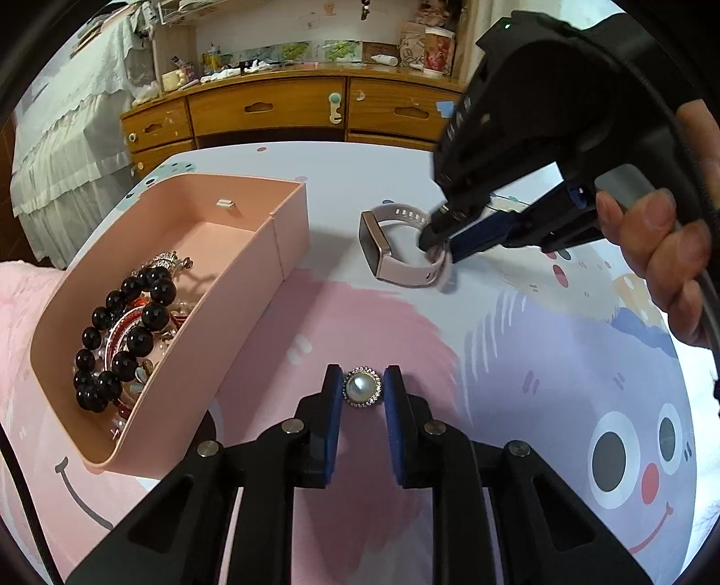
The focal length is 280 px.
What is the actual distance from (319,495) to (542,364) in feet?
0.465

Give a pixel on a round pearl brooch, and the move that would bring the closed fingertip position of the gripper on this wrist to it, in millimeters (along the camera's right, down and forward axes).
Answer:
(362, 387), offset (2, 4, -4)

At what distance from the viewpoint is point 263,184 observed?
153mm

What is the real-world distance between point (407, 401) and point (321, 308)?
3.12 inches

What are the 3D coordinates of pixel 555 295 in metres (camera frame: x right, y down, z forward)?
(0.151, -0.007, 0.173)

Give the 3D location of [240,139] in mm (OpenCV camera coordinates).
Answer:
(-356, -502, 676)

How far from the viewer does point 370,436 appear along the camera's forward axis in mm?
115

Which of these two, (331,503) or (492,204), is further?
(492,204)

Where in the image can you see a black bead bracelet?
(135, 333)

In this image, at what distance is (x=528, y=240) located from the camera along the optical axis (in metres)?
0.139

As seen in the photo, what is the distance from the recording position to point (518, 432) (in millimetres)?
114

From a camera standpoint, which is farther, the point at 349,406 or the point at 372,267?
the point at 372,267

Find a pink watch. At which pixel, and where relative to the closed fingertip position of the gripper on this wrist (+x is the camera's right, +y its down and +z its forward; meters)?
[376,245], offset (0.011, -0.069, 0.029)

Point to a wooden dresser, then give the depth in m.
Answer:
(270, 108), 0.592 m

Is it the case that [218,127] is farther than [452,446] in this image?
Yes

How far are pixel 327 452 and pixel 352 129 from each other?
0.766 metres

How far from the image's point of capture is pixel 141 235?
0.157 metres

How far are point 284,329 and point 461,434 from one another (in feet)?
0.346

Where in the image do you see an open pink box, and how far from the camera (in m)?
(252, 270), 0.127 m

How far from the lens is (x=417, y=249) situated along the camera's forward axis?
0.189 meters

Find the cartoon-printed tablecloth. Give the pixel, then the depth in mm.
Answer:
(540, 351), 143 mm

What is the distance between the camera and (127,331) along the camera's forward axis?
0.360ft

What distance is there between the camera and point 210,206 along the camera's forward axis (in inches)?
7.15
